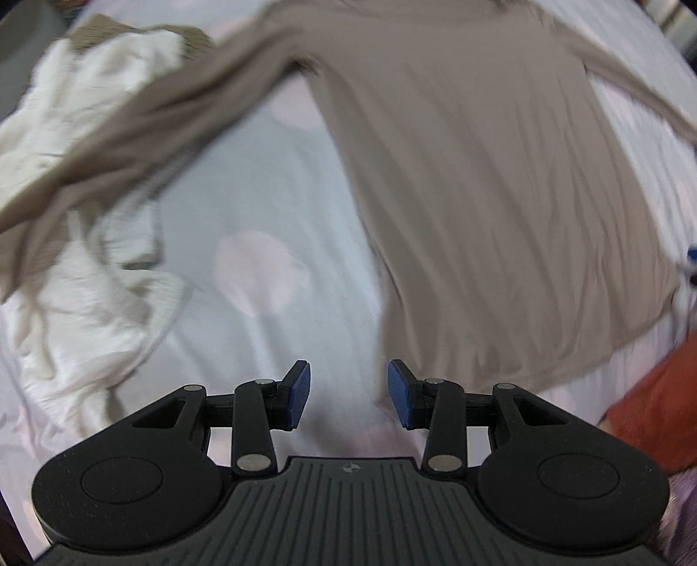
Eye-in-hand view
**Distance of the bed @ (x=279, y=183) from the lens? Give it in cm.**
24cm

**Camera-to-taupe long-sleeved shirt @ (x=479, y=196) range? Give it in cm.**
24cm

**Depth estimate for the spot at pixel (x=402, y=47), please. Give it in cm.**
27cm

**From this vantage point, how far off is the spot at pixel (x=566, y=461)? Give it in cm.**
5cm

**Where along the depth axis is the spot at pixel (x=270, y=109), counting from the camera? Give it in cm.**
25cm

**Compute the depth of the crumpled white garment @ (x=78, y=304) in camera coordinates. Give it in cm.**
19cm

